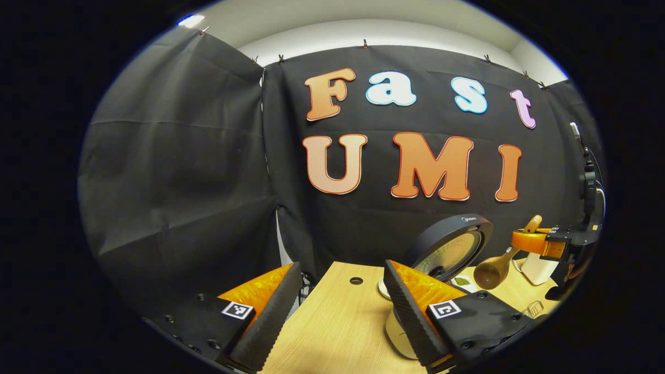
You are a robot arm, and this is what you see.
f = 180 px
camera depth of pixel <346, 138>: 0.808m
range to pixel <467, 169>: 0.624m
pixel <397, 224> depth (from camera): 0.778m
lens-to-pixel <271, 228> distance: 0.972m
measured depth of pixel <234, 255>: 0.673m
proximity winner pixel <449, 89> vs pixel <255, 285>: pixel <255, 285>
range pixel <271, 228> to pixel <467, 169>: 1.093m
Distance (pixel <449, 89>, pixel <255, 285>): 1.009m
